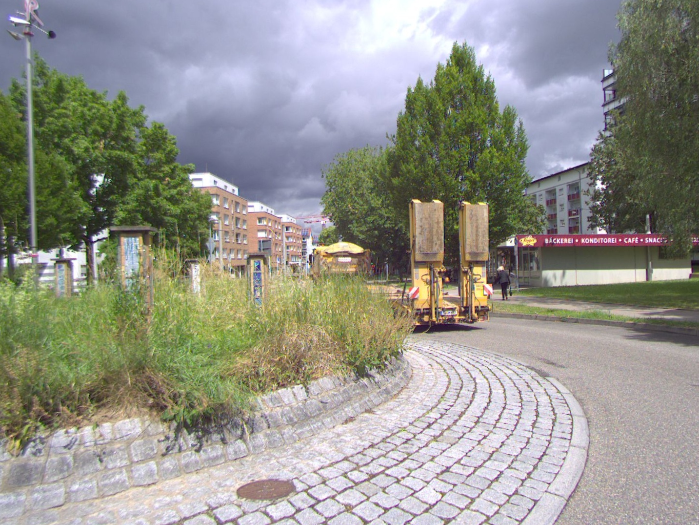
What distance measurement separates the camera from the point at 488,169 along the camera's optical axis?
18.8 metres

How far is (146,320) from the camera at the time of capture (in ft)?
14.2

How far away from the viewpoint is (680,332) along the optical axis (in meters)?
10.8

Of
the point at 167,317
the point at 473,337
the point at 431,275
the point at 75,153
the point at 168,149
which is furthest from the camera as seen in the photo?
the point at 168,149

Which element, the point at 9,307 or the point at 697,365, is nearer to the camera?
the point at 9,307

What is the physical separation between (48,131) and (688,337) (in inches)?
1265

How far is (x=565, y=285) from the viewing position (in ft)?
85.6

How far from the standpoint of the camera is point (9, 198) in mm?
18800

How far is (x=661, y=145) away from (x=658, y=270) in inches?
728

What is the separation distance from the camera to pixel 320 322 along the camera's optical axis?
5280mm

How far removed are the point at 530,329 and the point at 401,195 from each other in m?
9.52

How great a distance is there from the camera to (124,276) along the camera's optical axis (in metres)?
5.31

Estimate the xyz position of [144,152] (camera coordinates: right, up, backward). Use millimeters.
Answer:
(-15755, 8141, -37104)

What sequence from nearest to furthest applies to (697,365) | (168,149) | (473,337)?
(697,365)
(473,337)
(168,149)

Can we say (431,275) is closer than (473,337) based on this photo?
No

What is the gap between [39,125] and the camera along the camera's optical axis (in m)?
27.6

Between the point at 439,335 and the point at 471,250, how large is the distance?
2.94 metres

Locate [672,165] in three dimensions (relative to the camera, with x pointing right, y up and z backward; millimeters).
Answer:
(11687, 3361, -17026)

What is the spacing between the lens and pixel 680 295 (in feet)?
56.6

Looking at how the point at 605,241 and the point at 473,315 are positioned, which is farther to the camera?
the point at 605,241

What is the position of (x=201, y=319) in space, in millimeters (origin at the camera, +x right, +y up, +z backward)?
(-1842, -682, -6061)

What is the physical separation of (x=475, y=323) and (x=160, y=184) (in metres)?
24.1

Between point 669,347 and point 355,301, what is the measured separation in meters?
6.50
